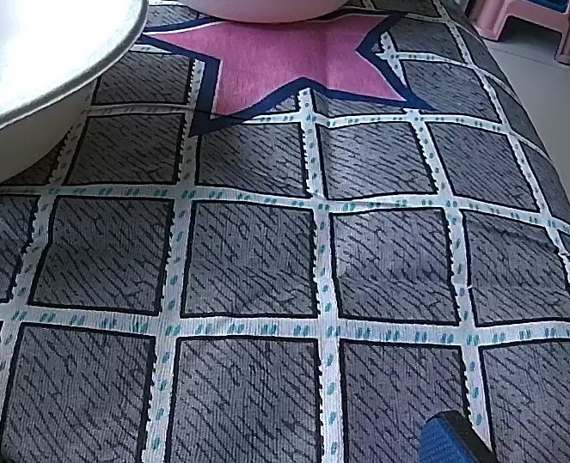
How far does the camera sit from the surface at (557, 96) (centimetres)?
155.3 cm

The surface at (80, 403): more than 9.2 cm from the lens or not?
yes

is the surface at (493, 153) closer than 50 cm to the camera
yes

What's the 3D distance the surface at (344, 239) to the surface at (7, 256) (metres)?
0.120 m

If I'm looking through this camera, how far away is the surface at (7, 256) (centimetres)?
16.7 cm

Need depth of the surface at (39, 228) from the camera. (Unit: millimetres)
176 mm

